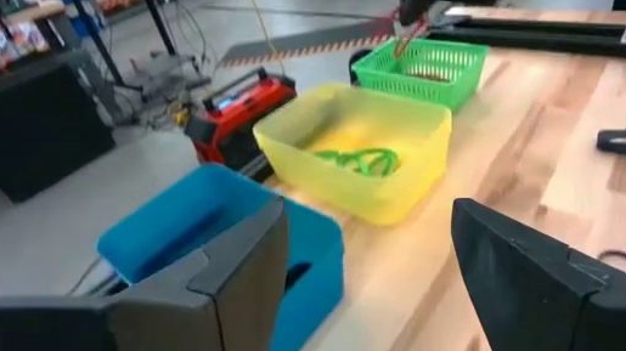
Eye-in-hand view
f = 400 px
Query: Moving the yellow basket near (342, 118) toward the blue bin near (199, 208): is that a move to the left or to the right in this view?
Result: left
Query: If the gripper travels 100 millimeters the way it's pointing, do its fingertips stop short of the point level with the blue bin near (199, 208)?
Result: yep
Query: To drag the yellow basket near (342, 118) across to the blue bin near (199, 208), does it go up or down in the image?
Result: down
